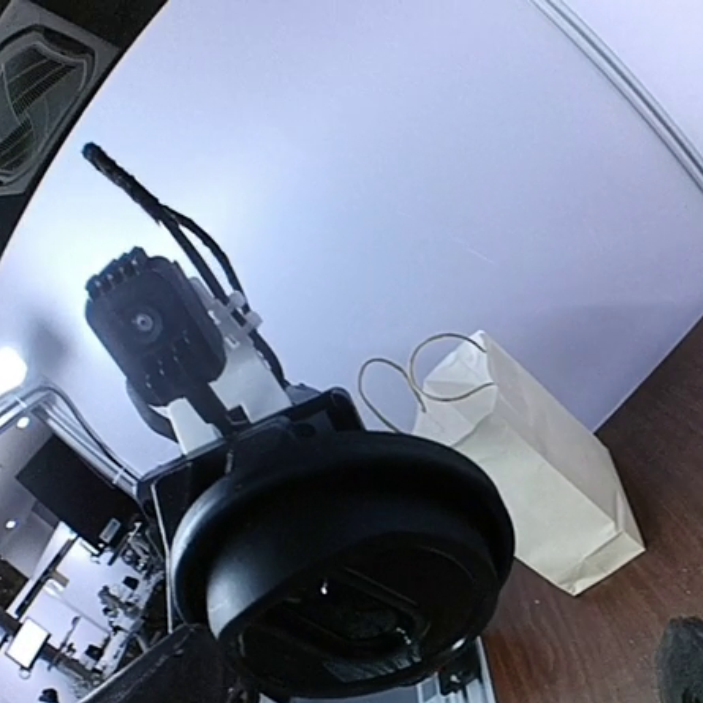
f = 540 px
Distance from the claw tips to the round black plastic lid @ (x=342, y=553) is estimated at 1.1 in.
